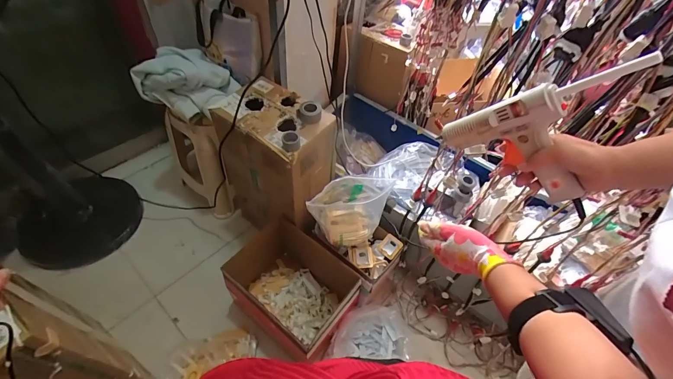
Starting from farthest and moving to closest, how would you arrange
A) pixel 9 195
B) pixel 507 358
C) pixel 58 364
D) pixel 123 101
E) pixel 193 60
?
pixel 123 101 → pixel 9 195 → pixel 507 358 → pixel 193 60 → pixel 58 364

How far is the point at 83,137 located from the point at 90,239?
2.326 feet

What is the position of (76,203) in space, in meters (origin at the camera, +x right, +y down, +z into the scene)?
(-1.028, 0.057, 1.229)

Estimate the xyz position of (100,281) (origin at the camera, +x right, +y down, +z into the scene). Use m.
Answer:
(-0.847, 0.330, 1.117)

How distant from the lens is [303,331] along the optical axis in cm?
104.0

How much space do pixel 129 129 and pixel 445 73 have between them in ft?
5.470

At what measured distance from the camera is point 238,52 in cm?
103.4

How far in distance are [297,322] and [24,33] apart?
138.7 cm

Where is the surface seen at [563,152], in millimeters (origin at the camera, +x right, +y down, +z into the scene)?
(300, -49, 410)

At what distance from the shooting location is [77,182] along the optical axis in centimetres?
118.6

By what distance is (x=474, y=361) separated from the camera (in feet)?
3.437

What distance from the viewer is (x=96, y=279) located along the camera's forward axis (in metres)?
1.118

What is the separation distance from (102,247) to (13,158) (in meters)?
0.402

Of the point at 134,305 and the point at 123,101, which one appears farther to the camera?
the point at 123,101

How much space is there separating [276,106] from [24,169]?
888 millimetres

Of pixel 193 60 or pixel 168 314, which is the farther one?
pixel 168 314

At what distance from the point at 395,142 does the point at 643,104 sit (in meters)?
0.883

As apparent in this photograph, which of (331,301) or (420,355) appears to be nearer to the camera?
(420,355)

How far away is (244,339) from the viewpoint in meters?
1.032

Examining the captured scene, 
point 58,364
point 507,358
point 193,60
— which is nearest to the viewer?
point 58,364

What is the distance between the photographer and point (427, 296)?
1186 mm

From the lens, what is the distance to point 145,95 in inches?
40.49

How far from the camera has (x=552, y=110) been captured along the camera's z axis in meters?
0.407
